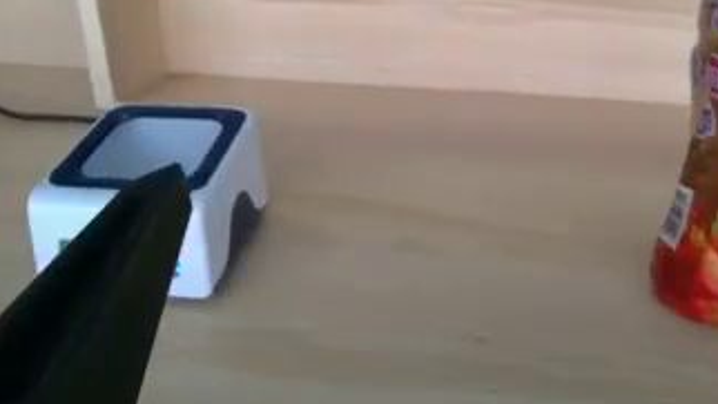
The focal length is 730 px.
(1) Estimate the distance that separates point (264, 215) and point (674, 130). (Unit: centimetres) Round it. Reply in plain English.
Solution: Around 31cm.
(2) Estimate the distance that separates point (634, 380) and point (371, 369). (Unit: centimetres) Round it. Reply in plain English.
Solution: Around 12cm.
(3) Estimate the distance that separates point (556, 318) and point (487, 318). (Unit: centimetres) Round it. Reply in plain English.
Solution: Around 4cm.
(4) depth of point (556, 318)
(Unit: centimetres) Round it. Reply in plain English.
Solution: It's about 37cm away.
